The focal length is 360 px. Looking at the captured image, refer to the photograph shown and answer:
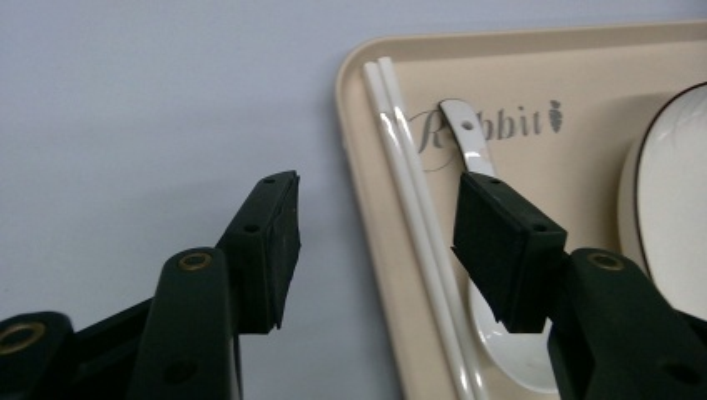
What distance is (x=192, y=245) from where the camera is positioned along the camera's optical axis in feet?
0.491

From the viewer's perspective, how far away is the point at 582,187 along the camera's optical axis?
0.192 m

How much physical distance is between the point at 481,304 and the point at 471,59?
0.131m

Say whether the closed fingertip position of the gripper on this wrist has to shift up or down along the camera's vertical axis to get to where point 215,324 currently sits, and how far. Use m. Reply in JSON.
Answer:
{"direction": "down", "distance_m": 0.018}

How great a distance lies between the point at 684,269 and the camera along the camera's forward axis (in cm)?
19.1

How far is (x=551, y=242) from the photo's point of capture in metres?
0.075

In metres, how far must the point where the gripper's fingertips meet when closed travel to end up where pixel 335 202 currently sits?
0.058

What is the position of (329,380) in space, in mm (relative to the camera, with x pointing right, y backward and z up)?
(-10, -147, -73)

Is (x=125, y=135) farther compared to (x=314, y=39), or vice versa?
(x=314, y=39)

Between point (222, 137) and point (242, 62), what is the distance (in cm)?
4.1

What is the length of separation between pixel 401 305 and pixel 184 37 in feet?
0.531

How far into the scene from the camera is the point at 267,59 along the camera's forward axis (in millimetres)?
179

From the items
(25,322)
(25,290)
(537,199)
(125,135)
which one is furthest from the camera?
(537,199)

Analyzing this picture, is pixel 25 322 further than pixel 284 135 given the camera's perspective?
No

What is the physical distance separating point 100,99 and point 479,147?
176 mm

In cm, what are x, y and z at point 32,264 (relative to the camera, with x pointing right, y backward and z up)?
(-12.2, -13.6, -2.4)

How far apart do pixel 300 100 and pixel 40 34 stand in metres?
0.117

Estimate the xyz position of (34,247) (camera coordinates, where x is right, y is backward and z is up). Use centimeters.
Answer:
(-12.3, -13.8, -1.8)

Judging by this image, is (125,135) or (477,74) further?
(477,74)

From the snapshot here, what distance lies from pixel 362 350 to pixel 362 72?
13.0 cm

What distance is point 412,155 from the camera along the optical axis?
174 mm

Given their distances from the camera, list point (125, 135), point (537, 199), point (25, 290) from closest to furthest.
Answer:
point (25, 290), point (125, 135), point (537, 199)

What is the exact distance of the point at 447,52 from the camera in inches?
7.59

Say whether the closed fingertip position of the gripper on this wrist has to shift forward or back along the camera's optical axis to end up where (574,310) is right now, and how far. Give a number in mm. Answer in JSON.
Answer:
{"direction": "back", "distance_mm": 43}

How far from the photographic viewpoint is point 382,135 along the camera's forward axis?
0.175m

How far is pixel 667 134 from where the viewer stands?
0.214 m

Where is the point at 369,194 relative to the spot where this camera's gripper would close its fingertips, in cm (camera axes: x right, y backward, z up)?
(-0.3, -5.7, 0.5)
